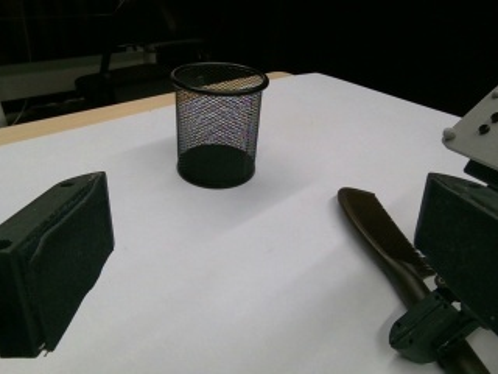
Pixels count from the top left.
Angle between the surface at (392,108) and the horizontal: 0°
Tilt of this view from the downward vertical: 56°
